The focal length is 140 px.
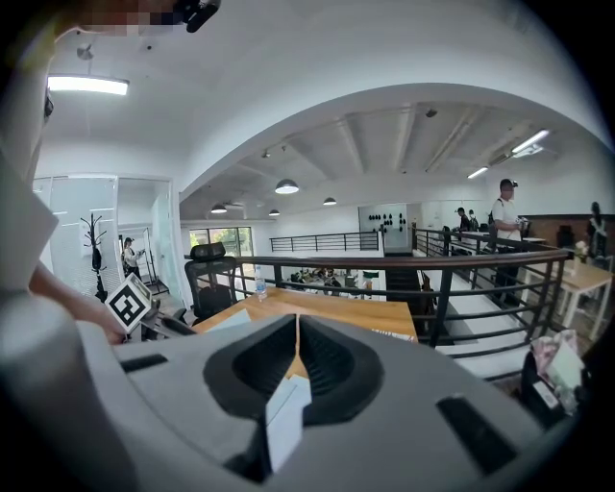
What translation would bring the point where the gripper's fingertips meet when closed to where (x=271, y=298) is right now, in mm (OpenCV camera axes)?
(-183, 313, 855)

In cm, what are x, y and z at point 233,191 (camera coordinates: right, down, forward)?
(-285.3, -233.5, 576.7)

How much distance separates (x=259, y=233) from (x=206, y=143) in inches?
266.35

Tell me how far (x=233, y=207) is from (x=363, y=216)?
6.134 m

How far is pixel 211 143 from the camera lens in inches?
60.19

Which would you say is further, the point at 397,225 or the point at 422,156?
the point at 397,225

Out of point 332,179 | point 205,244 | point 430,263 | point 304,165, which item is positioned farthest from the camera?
point 332,179

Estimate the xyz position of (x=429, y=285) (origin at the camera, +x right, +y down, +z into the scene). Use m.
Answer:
(4.068, 1.264, 3.558)

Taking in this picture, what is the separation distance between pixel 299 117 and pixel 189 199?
18.001 ft

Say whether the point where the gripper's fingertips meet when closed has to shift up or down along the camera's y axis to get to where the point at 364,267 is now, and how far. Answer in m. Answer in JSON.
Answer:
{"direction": "down", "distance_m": 0.093}

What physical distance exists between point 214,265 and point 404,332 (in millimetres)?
1562

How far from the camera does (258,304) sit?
0.895 metres

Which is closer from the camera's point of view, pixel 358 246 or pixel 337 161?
pixel 337 161

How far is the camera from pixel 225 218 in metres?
5.666

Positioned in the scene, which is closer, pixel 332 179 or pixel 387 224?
pixel 332 179

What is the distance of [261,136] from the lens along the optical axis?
117.7 centimetres

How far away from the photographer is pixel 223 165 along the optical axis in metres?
1.583

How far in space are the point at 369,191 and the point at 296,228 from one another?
413.3 centimetres

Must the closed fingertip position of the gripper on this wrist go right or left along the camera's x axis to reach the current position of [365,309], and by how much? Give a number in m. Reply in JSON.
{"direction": "right", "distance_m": 0.368}

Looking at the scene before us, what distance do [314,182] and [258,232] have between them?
422.4 centimetres

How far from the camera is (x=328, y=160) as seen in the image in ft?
15.106

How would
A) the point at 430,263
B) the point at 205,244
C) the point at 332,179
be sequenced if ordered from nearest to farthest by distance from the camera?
the point at 430,263 < the point at 205,244 < the point at 332,179

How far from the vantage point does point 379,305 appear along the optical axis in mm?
727

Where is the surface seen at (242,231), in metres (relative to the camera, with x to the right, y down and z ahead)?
(-3.102, -0.796, 7.678)

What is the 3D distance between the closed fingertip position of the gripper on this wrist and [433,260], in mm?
1010

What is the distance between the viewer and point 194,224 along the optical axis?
15.726 feet

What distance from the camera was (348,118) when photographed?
8.351 ft
